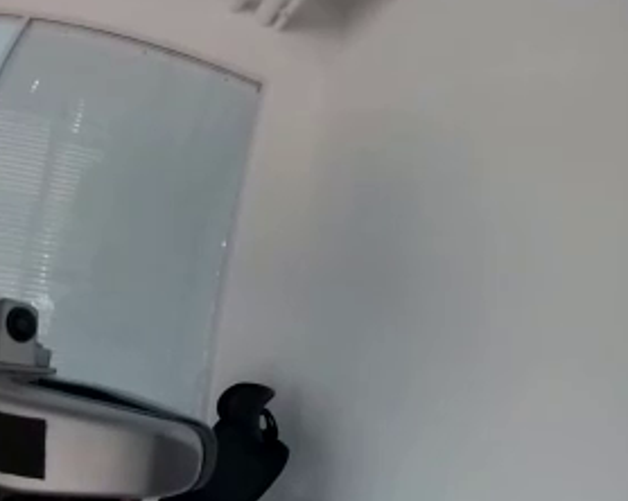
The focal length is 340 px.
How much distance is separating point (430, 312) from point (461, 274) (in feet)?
0.406

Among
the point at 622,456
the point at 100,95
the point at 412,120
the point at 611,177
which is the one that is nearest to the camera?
the point at 622,456

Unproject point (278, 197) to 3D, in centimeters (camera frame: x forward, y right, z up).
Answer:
(163.2, -16.1, 24.9)

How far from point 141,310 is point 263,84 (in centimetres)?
121.9

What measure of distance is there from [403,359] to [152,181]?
1.189m

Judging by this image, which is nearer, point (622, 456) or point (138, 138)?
point (622, 456)

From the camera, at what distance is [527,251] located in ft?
2.120

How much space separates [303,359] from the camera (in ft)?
4.078

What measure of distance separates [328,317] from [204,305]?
0.536 meters

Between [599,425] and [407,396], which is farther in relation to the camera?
[407,396]

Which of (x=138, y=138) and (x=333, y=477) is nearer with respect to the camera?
(x=333, y=477)

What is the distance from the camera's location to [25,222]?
3.621 ft

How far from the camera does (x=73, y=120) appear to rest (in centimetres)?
126.3

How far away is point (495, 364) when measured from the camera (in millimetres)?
620

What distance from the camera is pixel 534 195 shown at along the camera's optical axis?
67.0 centimetres

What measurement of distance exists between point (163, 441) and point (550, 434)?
65.6 centimetres

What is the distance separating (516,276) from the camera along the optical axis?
65.0cm

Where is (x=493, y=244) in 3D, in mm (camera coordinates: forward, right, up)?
(722, 394, 27)

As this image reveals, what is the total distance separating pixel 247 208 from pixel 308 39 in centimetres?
111.3

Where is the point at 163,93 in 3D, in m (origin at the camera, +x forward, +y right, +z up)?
(1.471, -0.646, 0.721)

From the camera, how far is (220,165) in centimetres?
152.8

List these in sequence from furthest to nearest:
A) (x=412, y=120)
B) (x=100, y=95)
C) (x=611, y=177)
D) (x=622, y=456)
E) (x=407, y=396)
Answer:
(x=100, y=95)
(x=412, y=120)
(x=407, y=396)
(x=611, y=177)
(x=622, y=456)

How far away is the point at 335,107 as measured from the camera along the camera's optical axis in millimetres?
1651
